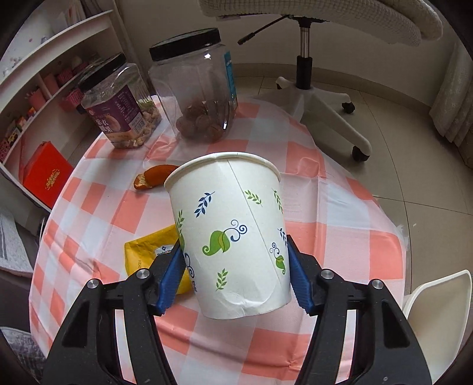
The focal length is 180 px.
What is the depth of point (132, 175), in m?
0.26
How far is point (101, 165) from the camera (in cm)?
28.9
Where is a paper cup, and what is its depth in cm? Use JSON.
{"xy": [225, 201], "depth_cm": 8.7}
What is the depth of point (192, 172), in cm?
9.3
